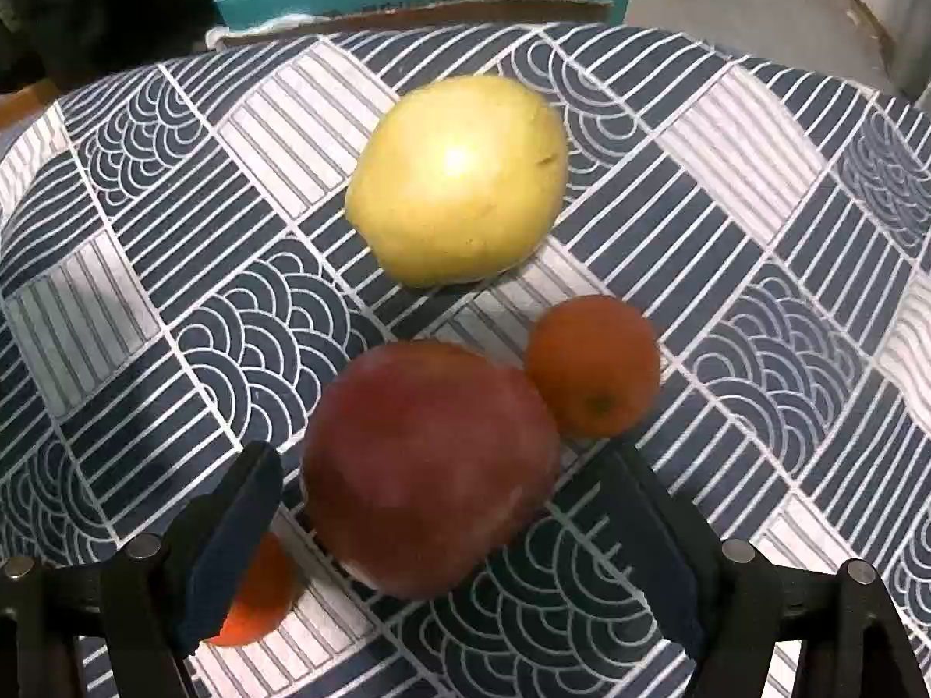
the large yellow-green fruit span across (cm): 7.3
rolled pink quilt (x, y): not in frame
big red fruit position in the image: [430, 465]
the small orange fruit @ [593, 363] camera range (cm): 13.4
